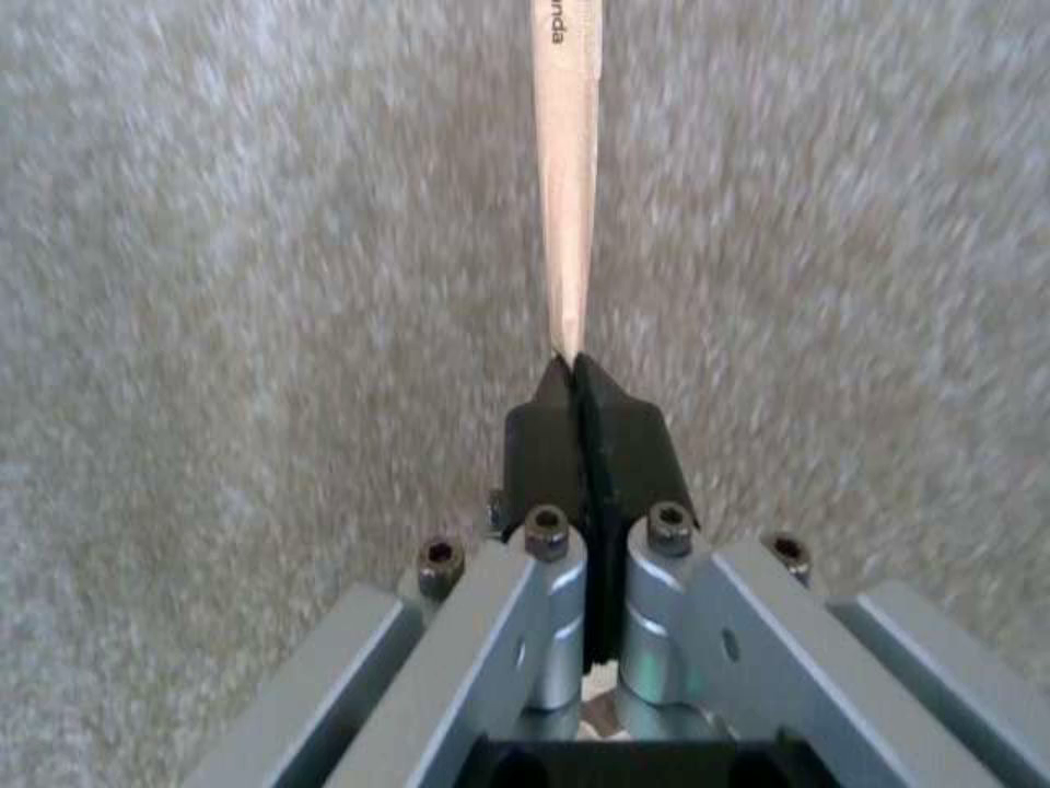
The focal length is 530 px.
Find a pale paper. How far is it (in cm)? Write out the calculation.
Pixel: (559, 111)
Endpoints: (539, 182), (595, 182)
Span in pixels = 595 - 539 = 56 px
True span: about 1.5 cm
Depth = focal length * true span / span in pixels = 530 * 1.5 / 56 = 14.2 cm
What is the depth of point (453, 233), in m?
0.155
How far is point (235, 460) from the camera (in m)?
0.153
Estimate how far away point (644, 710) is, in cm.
9.8
